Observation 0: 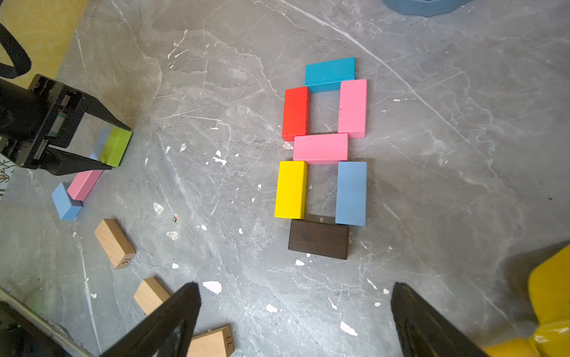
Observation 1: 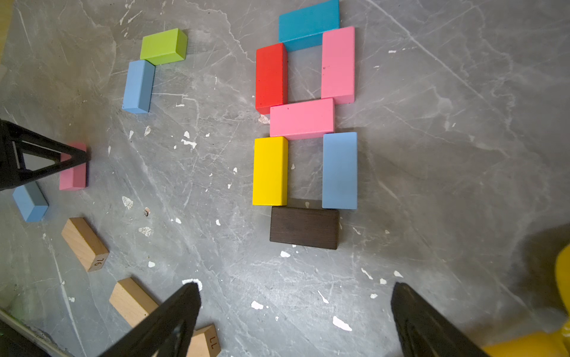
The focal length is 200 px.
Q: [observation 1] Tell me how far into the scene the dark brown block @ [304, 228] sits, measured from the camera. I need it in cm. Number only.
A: 17.1
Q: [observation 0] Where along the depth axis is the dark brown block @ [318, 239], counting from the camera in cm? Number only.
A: 20.0
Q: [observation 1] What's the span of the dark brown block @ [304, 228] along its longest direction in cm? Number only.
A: 5.8
